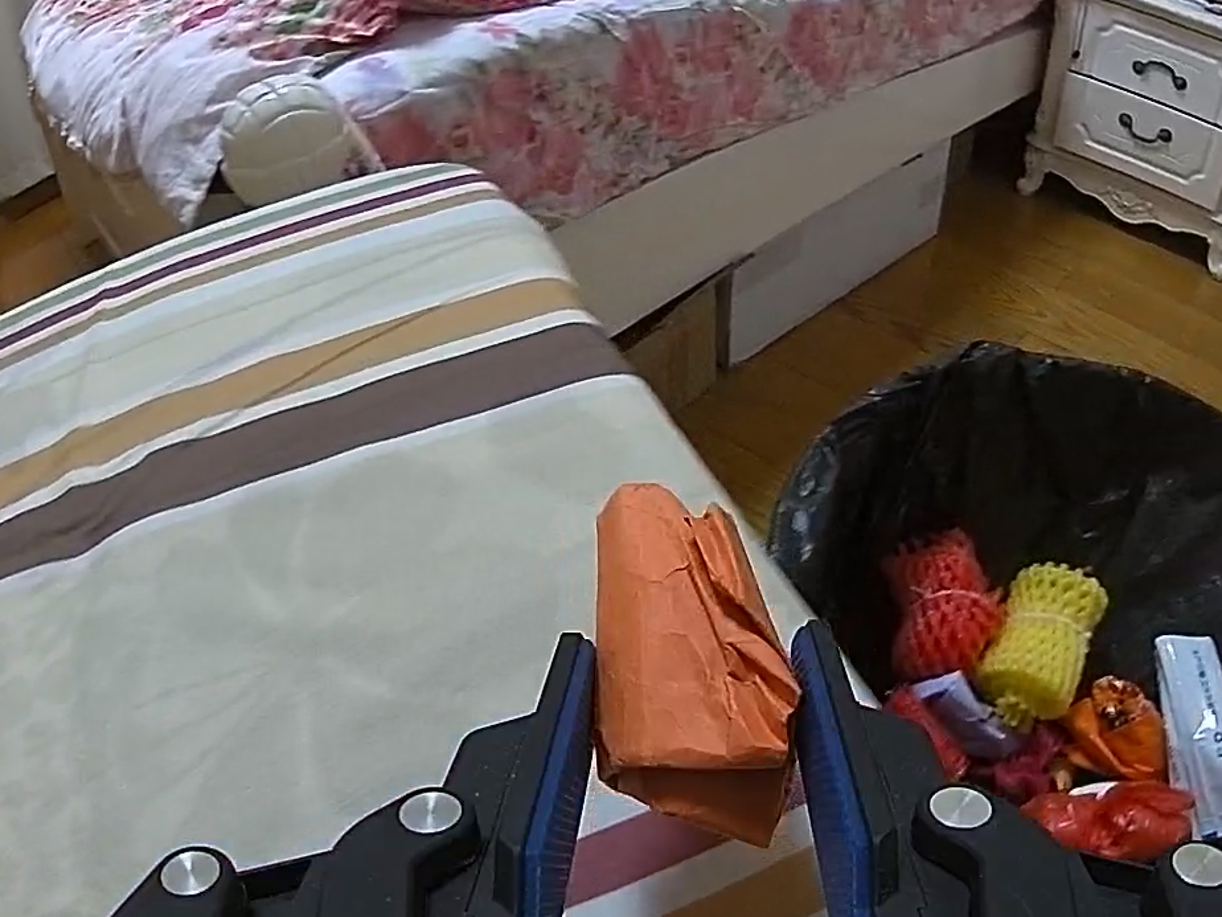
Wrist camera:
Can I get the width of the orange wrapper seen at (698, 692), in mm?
26 millimeters
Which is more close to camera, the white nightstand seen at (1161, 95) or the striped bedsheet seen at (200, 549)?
the striped bedsheet
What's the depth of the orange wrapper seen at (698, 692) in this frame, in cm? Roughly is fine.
10 centimeters
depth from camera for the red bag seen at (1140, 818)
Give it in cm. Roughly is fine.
25 centimeters
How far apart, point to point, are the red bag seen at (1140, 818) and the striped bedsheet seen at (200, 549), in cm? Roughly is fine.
32 centimeters
